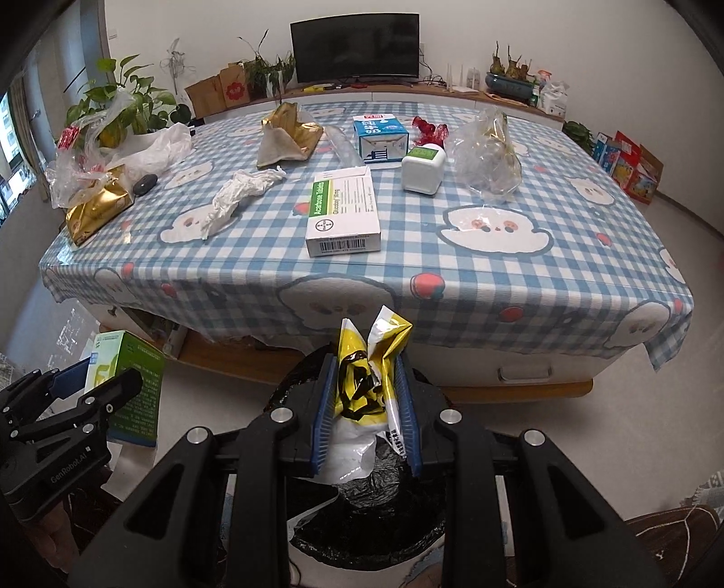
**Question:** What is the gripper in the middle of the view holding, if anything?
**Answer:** It is holding a crumpled yellow and white plastic wrapper.

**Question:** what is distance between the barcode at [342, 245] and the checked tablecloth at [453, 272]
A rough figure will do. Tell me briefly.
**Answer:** 9 cm or so.

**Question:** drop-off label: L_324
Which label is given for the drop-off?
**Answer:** The drop-off label is L_324.

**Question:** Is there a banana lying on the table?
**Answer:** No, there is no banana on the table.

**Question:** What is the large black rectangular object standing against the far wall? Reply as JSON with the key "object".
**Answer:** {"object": "television"}

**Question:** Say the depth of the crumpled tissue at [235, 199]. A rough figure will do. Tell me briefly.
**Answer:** Its depth is about 27 cm.

